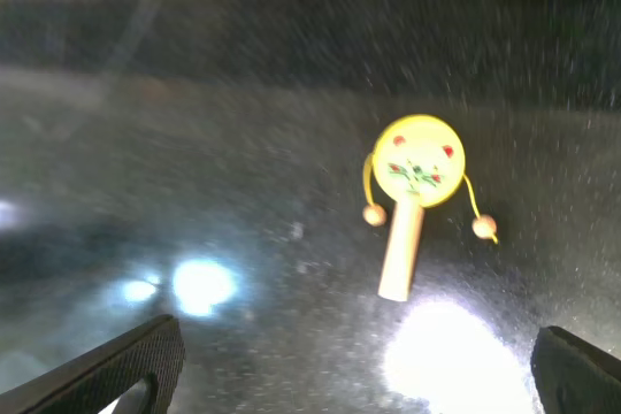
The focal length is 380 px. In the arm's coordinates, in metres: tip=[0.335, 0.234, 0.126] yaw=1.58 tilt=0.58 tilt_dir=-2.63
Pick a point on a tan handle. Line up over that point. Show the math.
Tan handle: pixel (399, 266)
Spot straight below the gripper: (426, 269)
Gap right in the image ≈ -0.012 m
Gap up in the image ≈ 0.003 m
Image right, in the arm's axes = (cos(yaw), sin(yaw)) = (cos(1.58), sin(1.58)) = (-0.009, 1.000)
Image up, in the arm's axes = (-sin(yaw), cos(yaw)) = (-1.000, -0.009)
Move = gap right × image right + gap up × image up = -0.012 × (-0.009, 1.000) + 0.003 × (-1.000, -0.009) = (-0.003, -0.012) m
New position = tip + move = (0.335, 0.234) + (-0.003, -0.012) = (0.332, 0.222) m
Length of the move = √((-0.003)² + (-0.012)²) = 0.012 m
Lined up to begin with (within 0.02 m)? 0.012 < 0.02, so yes
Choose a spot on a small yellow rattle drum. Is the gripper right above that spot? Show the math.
Small yellow rattle drum: pixel (414, 161)
Spot straight below the gripper: (426, 269)
Gap right in the image ≈ -0.005 m
Gap up in the image ≈ 0.057 m
Image right, in the arm's axes = (cos(yaw), sin(yaw)) = (cos(1.58), sin(1.58)) = (-0.009, 1.000)
Image up, in the arm's axes = (-sin(yaw), cos(yaw)) = (-1.000, -0.009)
Move = gap right × image right + gap up × image up = -0.005 × (-0.009, 1.000) + 0.057 × (-1.000, -0.009) = (-0.057, -0.006) m
New position = tip + move = (0.335, 0.234) + (-0.057, -0.006) = (0.278, 0.228) m
Length of the move = √((-0.057)² + (-0.006)²) = 0.057 m
Lined up (within 0.02 m)? 0.057 ≥ 0.02, so no
